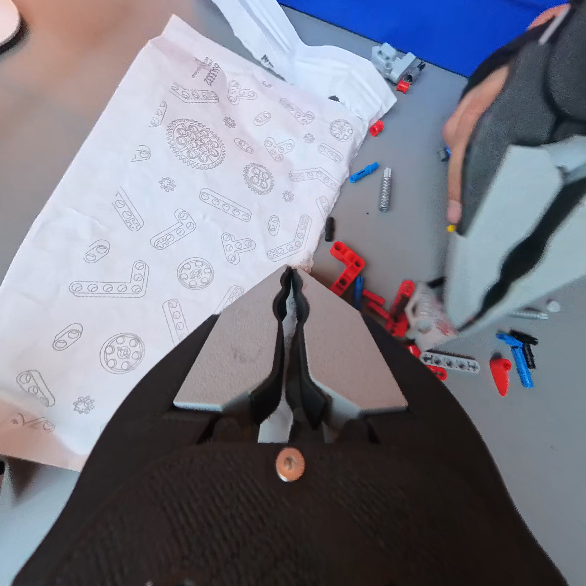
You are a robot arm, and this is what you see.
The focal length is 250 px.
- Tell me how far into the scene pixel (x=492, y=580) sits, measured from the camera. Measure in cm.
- Maybe 3.7 cm.
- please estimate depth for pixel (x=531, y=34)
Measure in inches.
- Roughly 4.2 in from the viewpoint.
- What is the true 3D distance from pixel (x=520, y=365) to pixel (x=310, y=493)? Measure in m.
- About 0.179 m, straight-line.
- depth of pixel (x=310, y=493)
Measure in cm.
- 4.6 cm from the camera.
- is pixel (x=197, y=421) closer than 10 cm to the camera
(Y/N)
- Y.
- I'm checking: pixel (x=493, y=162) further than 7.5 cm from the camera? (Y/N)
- Y.
